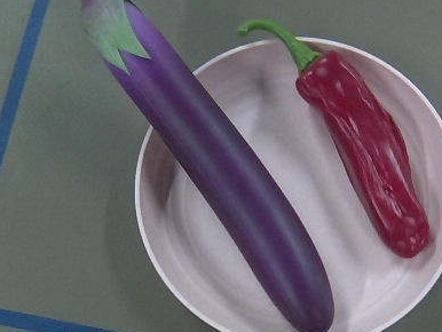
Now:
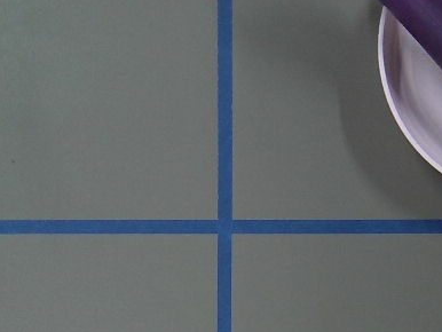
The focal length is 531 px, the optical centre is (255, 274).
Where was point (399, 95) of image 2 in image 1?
[162, 209]
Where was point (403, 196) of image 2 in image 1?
[153, 313]
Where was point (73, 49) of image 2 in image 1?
out of view
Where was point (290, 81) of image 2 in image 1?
[62, 171]
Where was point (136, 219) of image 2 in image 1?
out of view
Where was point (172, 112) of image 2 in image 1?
out of view
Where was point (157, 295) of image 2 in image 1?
out of view
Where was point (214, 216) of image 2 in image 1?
out of view
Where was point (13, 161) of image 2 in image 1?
out of view
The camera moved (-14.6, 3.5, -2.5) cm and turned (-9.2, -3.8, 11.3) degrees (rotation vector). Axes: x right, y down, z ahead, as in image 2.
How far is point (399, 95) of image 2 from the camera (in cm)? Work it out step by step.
Match in image 1: (162, 209)
Lens distortion: small
With the camera's turn undone = (162, 209) rotated by (9.2, 3.8, -11.3) degrees = (176, 138)
Disparity in x = 176 - 399 = -223 px
Pixels from centre = 176 - 255 = -79 px
Depth = (focal length · move right - pixels from centre · move ahead) / disparity = (531 · (-14.6) - (-79) · (-2.5)) / (-223) = (-7752.6 - 197.5) / (-223) = -7950.1 / (-223) = 35.7 cm
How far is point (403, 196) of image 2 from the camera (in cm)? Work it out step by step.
Match in image 1: (153, 313)
Lens distortion: small
With the camera's turn undone = (153, 313) rotated by (9.2, 3.8, -11.3) degrees = (190, 244)
Disparity in x = 190 - 403 = -213 px
Pixels from centre = 190 - 255 = -65 px
Depth = (focal length · move right - pixels from centre · move ahead) / disparity = (531 · (-14.6) - (-65) · (-2.5)) / (-213) = (-7752.6 - 162.5) / (-213) = -7915.1 / (-213) = 37.2 cm
